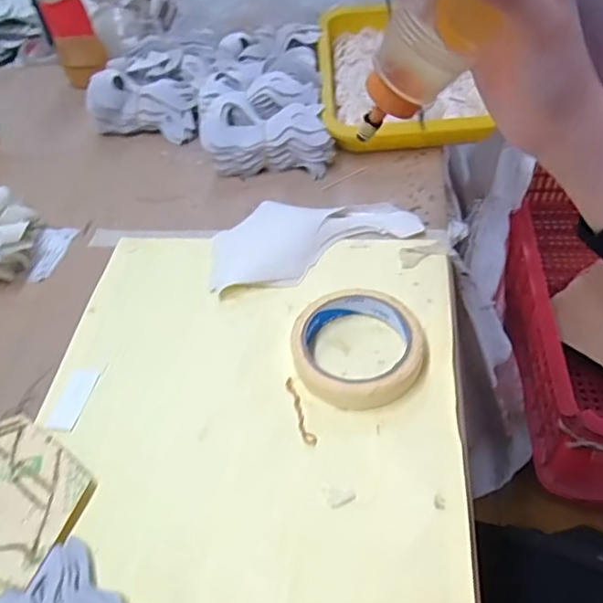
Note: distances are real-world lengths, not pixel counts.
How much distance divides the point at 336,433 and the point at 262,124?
1.113 feet

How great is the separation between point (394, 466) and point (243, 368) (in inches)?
5.38

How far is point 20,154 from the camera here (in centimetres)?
65.0

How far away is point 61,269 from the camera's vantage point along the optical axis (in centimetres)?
51.6

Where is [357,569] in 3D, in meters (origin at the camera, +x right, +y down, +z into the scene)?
(0.034, 0.161, 0.329)

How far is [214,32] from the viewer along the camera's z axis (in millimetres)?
719

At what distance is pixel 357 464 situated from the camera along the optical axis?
0.370 metres

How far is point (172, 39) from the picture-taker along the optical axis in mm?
702

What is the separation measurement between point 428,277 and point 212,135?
26.0 cm

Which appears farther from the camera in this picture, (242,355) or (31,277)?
(31,277)

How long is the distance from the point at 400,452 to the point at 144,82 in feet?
1.691

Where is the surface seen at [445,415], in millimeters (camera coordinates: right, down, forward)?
(99, 78, 378)

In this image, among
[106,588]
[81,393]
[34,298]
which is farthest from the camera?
[34,298]

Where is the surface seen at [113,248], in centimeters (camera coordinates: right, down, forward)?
(-18.0, -5.1, 52.8)

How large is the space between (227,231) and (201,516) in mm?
263

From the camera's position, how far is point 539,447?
2.429 feet

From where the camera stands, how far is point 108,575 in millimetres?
334

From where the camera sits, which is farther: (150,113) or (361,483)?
(150,113)

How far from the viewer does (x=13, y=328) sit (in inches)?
18.55

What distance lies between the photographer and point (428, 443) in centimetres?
36.8

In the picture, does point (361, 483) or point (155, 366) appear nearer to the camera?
point (361, 483)

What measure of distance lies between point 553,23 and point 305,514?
0.303 m

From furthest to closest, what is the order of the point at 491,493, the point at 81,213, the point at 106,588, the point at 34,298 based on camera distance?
the point at 491,493, the point at 81,213, the point at 34,298, the point at 106,588
